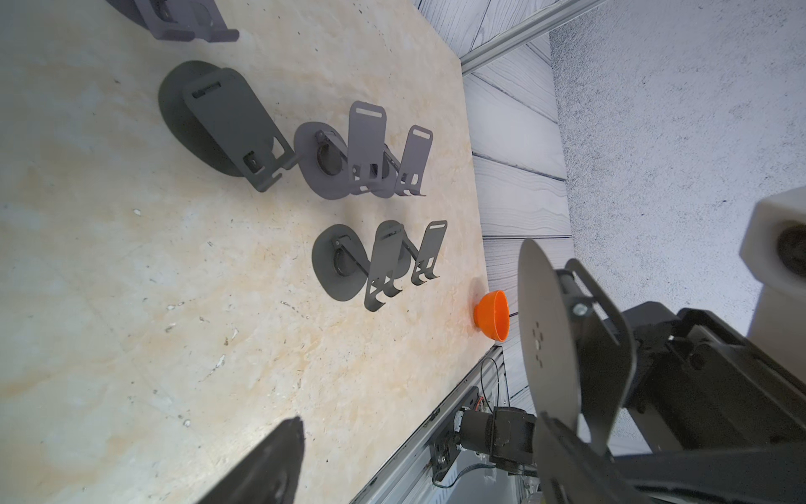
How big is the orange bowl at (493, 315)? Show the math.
True size: about 9.7 cm
Opposite edges: (490, 338), (491, 292)
Size in pixels = sqrt((491 - 490)^2 + (338 - 292)^2) = 46 px
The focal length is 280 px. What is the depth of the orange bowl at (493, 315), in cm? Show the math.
Depth = focal length * true size / size in pixels = 280 * 9.7 / 46 = 59.0 cm
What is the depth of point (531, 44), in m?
0.68
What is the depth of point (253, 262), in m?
0.25
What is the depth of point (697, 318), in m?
0.15
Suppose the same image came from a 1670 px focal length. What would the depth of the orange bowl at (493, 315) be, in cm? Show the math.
Depth = focal length * true size / size in pixels = 1670 * 9.7 / 46 = 352.2 cm
